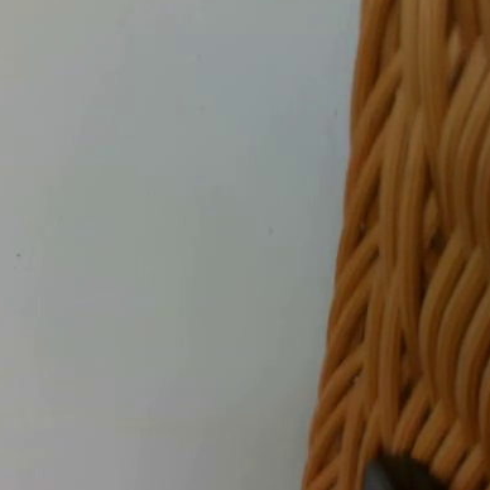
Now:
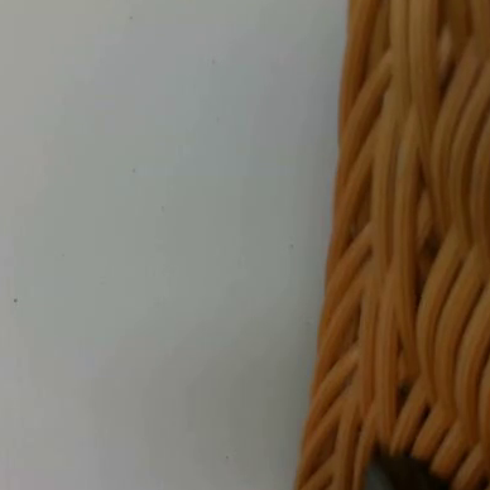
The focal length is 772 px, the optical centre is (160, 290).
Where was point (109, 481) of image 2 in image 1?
[118, 439]
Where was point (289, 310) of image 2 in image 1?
[294, 285]
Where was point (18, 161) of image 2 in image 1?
[45, 118]
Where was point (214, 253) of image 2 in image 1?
[222, 222]
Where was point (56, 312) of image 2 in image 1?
[74, 264]
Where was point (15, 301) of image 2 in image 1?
[37, 249]
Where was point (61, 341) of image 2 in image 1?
[77, 293]
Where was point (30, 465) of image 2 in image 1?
[44, 412]
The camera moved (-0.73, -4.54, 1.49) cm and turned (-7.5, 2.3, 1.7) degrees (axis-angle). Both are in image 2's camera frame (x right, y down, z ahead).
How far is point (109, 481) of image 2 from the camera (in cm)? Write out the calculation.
In image 1: (118, 439)
Lens distortion: small
With the camera's turn undone = (118, 439) rotated by (7.5, -2.3, -1.7) degrees = (91, 338)
Parallax in y = 338 - 481 = -143 px
Pixels from centre = 338 - 290 = 48 px
Depth = (focal length · move down - pixels from centre · move ahead) / parallax = (772 · (-4.54) - 48 · 1.49) / (-143) = (-3504.88 - 71.52) / (-143) = -3576.4 / (-143) = 25.0 cm
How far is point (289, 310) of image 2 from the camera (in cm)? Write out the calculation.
In image 1: (294, 285)
Lens distortion: small
With the camera's turn undone = (294, 285) rotated by (7.5, -2.3, -1.7) degrees = (262, 180)
Parallax in y = 180 - 310 = -130 px
Pixels from centre = 180 - 290 = -110 px
Depth = (focal length · move down - pixels from centre · move ahead) / parallax = (772 · (-4.54) - (-110) · 1.49) / (-130) = (-3504.88 - (-163.9)) / (-130) = -3340.98 / (-130) = 25.7 cm
